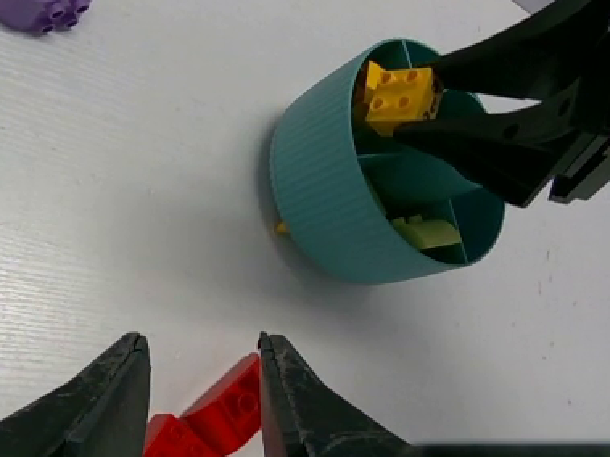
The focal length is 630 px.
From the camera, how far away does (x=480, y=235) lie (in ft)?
1.39

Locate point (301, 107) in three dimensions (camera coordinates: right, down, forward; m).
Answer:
(-0.003, -0.076, 0.407)

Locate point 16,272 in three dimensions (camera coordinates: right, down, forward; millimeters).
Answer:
(-148, 22, 309)

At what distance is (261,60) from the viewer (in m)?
0.47

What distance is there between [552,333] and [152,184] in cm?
43.2

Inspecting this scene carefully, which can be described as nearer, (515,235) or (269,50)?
(269,50)

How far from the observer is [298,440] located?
0.08 meters

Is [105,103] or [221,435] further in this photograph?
[105,103]

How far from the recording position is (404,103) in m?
0.36

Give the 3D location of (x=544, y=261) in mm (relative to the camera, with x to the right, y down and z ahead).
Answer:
(234, 34, 653)

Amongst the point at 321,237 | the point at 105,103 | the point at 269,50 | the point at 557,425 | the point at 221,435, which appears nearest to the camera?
the point at 221,435

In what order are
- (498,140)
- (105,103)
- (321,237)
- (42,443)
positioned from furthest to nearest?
(321,237)
(105,103)
(498,140)
(42,443)

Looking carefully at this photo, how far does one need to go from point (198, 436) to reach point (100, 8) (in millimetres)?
264

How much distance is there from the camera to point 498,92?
36.2cm

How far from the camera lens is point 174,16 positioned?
1.388ft

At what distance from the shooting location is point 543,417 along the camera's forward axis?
583 mm

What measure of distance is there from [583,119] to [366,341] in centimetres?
24.1

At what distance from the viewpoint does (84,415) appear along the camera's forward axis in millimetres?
88

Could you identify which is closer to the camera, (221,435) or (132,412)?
(132,412)

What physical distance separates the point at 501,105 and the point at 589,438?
13.24 inches

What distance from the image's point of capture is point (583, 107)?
0.27 metres

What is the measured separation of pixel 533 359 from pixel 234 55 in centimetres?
38.2

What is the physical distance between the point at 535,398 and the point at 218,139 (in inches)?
14.75
